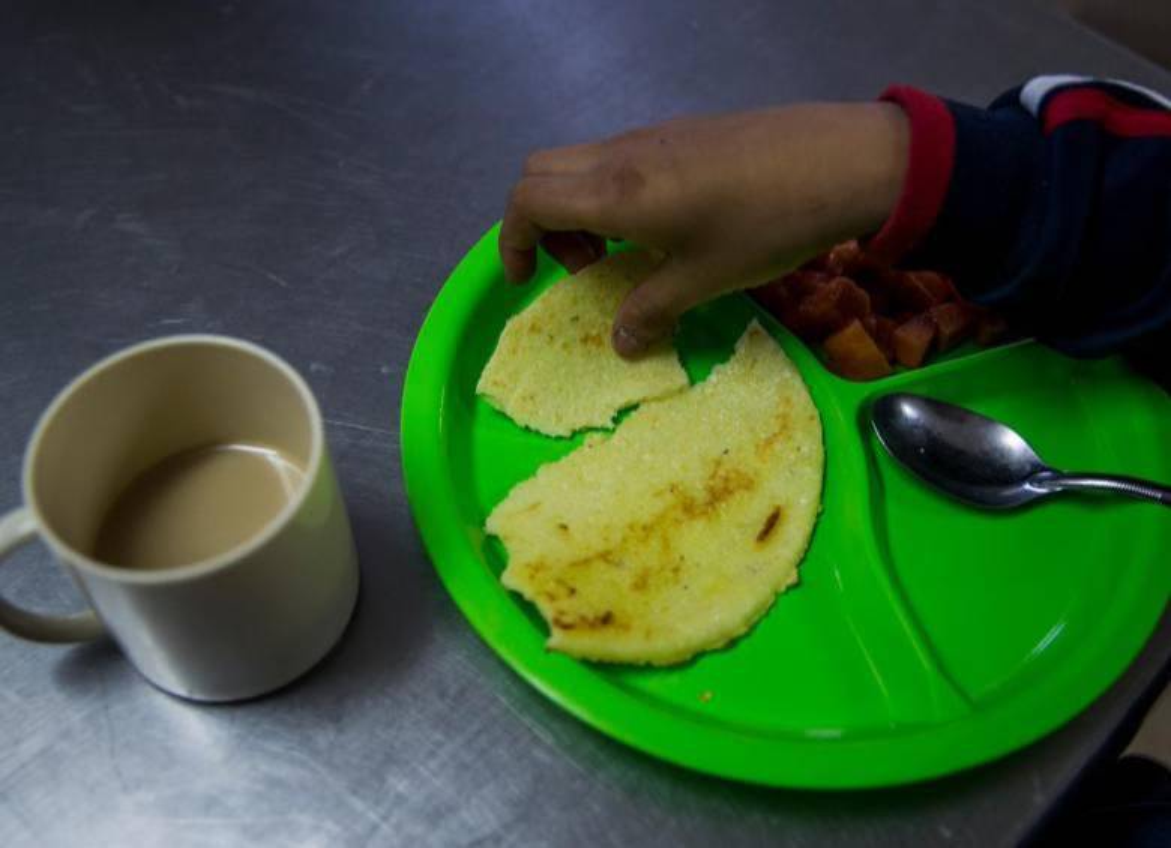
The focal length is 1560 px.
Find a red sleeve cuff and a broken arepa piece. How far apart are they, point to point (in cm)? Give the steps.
Red sleeve cuff: pixel (918, 174), depth ≈ 43.9 cm
Broken arepa piece: pixel (673, 517), depth ≈ 44.2 cm
Offset in the image plane ≈ 11.8 cm
Depth offset = 44.2 − 43.9 = 0.3 cm
Straight-line distance = √(offset in the image plane² + depth offset²) = √(11.8² + 0.3²) = 11.8 cm
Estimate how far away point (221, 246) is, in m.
0.513
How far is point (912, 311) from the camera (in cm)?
49.5
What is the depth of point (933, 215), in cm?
44.2
